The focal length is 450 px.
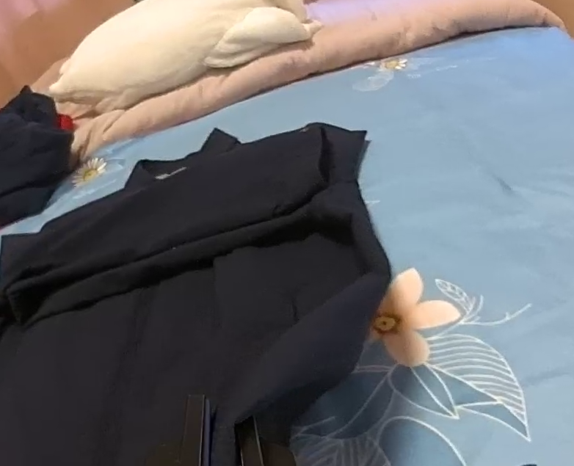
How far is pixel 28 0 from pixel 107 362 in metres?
1.54

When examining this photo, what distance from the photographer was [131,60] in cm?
80.3

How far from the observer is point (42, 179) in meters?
0.75

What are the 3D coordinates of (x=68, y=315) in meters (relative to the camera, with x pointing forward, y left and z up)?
(0.423, 0.224, -0.083)

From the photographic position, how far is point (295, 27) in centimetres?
77.5

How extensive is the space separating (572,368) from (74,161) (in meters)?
0.90

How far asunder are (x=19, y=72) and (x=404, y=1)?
52.92 inches

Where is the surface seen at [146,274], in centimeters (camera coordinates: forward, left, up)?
(42.2, 13.5, -3.9)

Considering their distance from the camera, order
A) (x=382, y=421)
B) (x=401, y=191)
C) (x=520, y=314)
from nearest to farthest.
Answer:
(x=382, y=421), (x=520, y=314), (x=401, y=191)

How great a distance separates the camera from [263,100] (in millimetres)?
789

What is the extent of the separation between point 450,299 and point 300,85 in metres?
0.60

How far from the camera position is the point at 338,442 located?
236 millimetres

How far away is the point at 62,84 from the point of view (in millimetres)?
859

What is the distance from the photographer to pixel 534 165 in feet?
1.26

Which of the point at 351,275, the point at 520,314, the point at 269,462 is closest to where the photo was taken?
the point at 269,462

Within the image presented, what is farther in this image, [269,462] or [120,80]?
[120,80]

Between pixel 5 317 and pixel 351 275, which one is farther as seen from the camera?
pixel 5 317

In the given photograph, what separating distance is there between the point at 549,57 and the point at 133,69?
73.4cm

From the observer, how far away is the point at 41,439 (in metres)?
0.29

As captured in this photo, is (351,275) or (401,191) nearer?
(351,275)

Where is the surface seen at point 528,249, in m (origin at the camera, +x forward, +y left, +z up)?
(0.307, -0.183, -0.007)

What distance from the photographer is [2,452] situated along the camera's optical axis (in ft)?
0.94

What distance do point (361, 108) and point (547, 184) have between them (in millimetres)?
320
